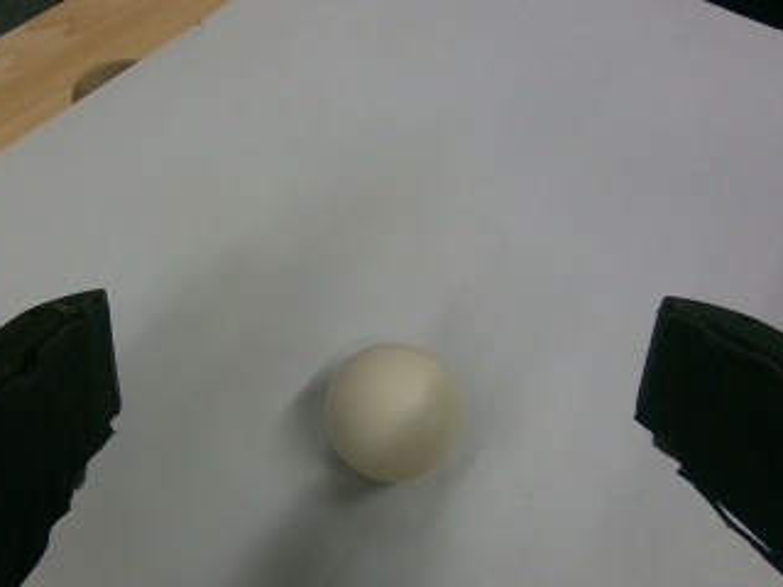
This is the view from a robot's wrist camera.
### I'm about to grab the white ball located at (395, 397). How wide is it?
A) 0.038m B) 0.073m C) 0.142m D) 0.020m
A

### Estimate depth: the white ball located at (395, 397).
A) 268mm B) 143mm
B

